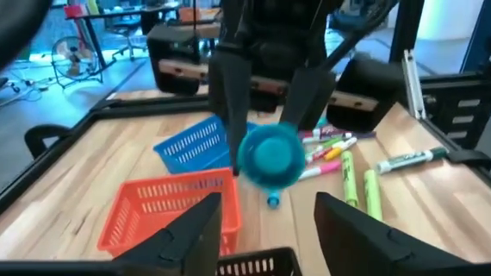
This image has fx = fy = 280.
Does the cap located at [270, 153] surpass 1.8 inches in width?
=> No.
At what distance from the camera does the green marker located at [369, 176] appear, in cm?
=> 39.9 centimeters.
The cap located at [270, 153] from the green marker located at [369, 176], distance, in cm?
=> 31.9 centimeters.
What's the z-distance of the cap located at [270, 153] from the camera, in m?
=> 0.129 meters.
